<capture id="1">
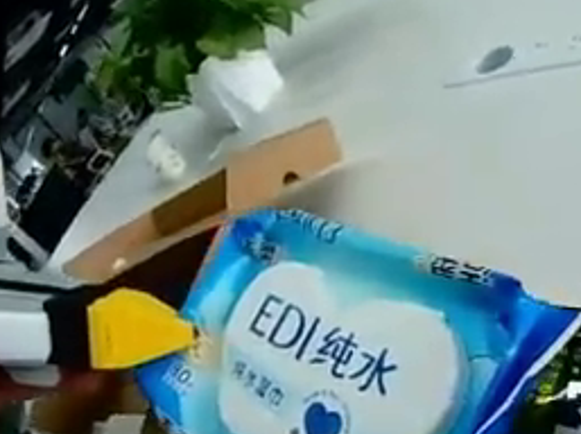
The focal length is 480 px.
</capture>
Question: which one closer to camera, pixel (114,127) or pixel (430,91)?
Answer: pixel (430,91)

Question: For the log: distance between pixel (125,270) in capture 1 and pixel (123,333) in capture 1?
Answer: Just about 24.5 cm.

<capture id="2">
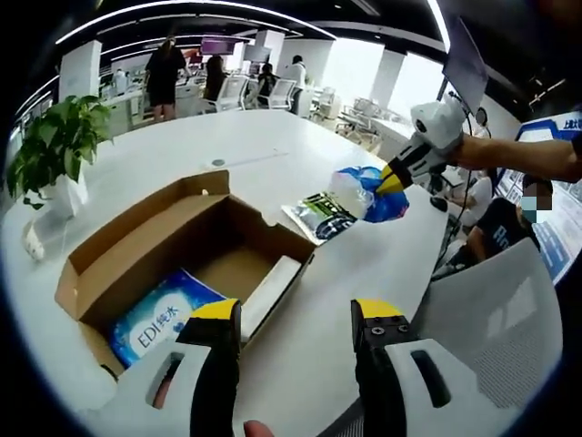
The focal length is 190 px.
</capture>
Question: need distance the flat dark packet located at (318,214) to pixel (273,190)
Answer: It's about 12.5 cm.

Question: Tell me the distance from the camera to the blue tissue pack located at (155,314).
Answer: Its depth is about 17.1 cm.

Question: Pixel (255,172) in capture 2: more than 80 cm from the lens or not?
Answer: no

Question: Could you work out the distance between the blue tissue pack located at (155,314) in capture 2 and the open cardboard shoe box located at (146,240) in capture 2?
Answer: Around 10.0 cm, point to point.

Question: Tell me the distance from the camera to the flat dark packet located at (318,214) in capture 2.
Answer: Depth: 42.5 cm.

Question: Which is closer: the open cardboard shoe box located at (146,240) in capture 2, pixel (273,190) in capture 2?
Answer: The open cardboard shoe box located at (146,240) in capture 2 is in front.

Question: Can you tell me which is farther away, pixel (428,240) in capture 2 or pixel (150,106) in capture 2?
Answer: pixel (150,106) in capture 2

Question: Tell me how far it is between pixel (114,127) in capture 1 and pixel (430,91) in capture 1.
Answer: Roughly 597.3 cm.

